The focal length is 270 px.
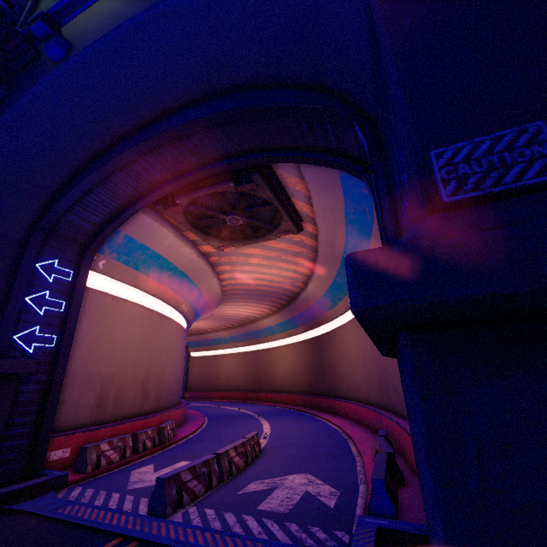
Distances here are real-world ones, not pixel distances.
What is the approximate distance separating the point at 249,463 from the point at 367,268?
487 inches

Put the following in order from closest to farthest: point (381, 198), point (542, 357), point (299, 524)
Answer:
1. point (542, 357)
2. point (381, 198)
3. point (299, 524)

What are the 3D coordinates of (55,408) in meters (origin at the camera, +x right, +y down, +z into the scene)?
(-8.47, 5.22, 10.61)

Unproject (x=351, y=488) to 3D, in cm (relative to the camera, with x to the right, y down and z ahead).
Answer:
(247, 678, 862)

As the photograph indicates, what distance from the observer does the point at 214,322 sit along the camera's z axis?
44656 millimetres

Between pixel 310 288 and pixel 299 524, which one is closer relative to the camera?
pixel 299 524

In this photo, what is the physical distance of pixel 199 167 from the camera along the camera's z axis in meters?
11.4

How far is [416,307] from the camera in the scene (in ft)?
5.55

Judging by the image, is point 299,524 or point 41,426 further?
point 41,426

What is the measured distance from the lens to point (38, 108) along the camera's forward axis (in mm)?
8891

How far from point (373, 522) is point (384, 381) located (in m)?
11.2

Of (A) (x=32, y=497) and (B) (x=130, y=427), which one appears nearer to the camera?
(A) (x=32, y=497)

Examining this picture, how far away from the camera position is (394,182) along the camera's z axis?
4.69 m

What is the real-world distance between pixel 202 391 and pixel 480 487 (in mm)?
54854

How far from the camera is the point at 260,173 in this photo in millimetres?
10992

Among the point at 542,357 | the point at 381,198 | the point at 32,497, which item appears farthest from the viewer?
the point at 32,497

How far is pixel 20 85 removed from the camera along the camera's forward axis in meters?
8.99

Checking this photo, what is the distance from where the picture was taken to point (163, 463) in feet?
38.5

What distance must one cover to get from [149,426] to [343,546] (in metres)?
13.9

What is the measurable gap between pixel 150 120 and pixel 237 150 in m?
3.22

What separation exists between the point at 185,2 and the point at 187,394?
5491 centimetres

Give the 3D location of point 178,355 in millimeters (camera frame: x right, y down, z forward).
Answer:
(-7769, 6724, 22297)

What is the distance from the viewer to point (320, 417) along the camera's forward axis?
23.7m
